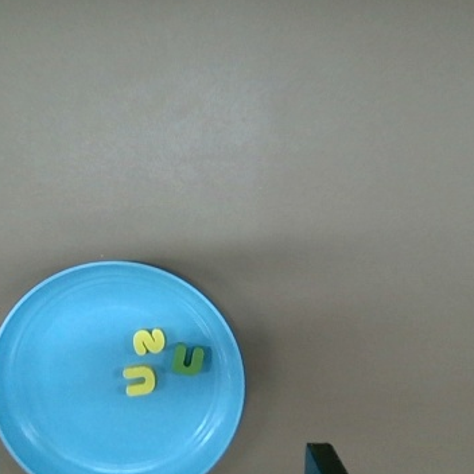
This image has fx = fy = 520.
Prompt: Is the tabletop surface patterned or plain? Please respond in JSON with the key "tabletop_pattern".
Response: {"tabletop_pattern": "plain"}

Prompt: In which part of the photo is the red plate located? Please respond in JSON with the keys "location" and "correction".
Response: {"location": "lower left", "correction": "The plate is blue, not red."}

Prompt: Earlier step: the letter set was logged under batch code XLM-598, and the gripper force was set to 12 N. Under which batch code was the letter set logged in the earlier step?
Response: The letter set was logged under batch code XLM-598.

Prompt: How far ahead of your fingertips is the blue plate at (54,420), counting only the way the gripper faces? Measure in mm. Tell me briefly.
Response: 250 mm or so.

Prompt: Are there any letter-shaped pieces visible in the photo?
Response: Yes, letter-shaped pieces are visible in the photo.

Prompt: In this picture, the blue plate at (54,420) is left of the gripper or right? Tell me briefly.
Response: Going by the photo, left.

